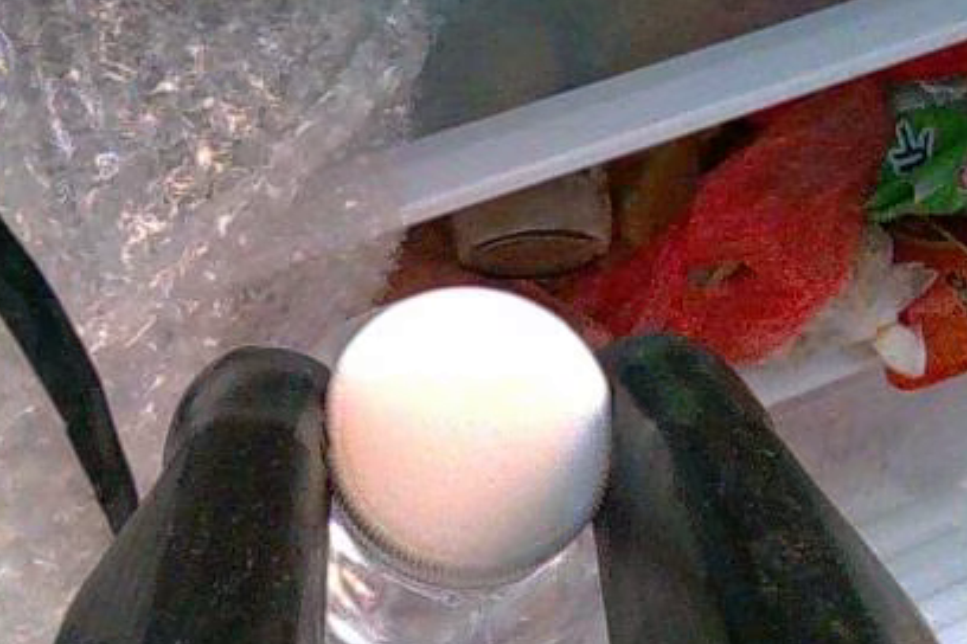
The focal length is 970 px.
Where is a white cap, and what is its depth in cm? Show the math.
Location: (465, 401)
Edge pixels: (468, 287), (468, 583)
Size in pixels = 583 - 287 = 296 px
True size ≈ 2.8 cm
Depth = focal length * true size / size in pixels = 970 * 2.8 / 296 = 9.2 cm
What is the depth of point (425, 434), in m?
0.091
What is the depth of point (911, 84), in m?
0.462
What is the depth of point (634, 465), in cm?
8.5
